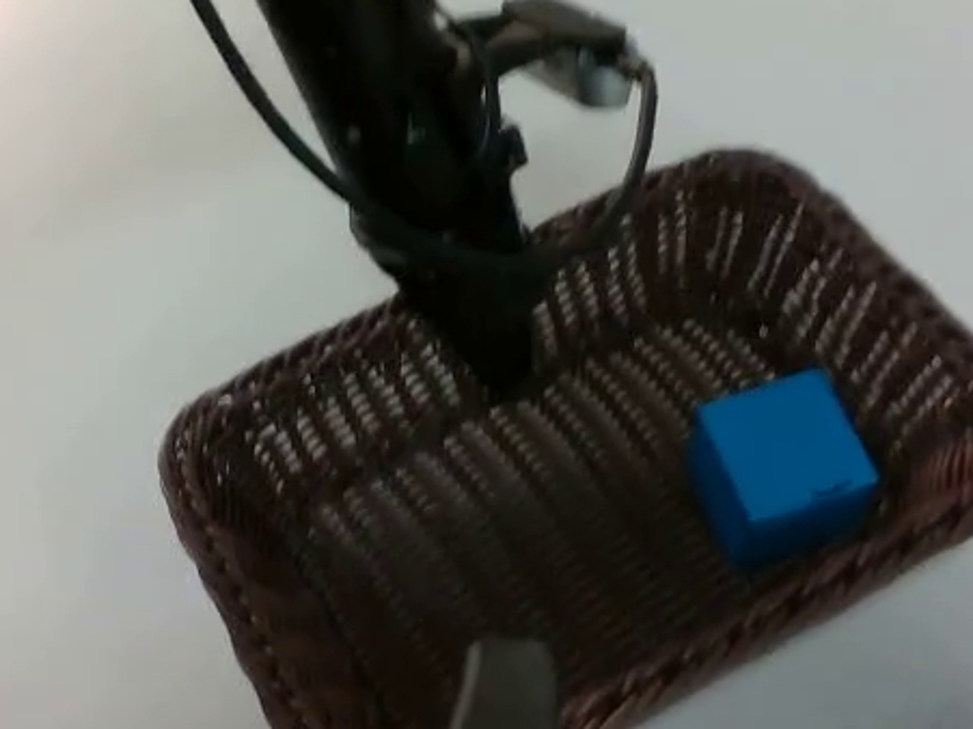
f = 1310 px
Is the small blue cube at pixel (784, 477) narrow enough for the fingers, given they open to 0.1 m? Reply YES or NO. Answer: YES.
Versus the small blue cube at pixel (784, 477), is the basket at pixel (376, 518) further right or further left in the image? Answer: left
